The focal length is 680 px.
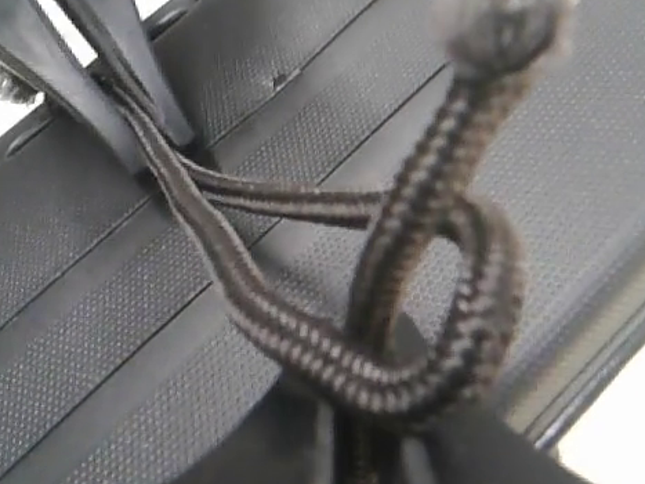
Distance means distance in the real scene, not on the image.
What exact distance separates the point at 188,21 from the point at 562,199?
0.147m

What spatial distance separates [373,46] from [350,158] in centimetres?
4.1

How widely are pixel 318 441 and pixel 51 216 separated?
0.158 m

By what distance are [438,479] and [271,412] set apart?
25 mm

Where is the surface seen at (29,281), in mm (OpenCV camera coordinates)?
(-83, 11, 198)

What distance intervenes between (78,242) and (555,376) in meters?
0.135

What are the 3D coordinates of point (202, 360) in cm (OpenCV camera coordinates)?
(-2.9, 2.8, 16.6)

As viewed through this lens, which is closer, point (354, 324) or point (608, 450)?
point (354, 324)

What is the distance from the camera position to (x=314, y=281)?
16.7cm

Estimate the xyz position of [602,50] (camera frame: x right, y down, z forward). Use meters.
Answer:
(0.072, -0.049, 0.174)

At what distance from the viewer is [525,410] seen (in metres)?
0.147

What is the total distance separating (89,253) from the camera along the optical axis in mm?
197

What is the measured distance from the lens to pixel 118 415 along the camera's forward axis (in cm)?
16.6

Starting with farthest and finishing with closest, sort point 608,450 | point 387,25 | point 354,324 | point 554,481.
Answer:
point 387,25 > point 608,450 > point 354,324 > point 554,481

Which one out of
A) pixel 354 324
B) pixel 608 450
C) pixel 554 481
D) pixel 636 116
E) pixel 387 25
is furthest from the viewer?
pixel 387 25

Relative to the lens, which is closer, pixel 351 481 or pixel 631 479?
pixel 351 481

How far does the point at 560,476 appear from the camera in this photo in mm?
68

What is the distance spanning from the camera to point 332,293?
16.4cm

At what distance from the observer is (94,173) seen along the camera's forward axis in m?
0.213

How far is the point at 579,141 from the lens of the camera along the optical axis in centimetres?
16.3

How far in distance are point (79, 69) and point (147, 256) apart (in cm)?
5.4

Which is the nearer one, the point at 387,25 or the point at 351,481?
the point at 351,481

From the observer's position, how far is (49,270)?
19.7 centimetres
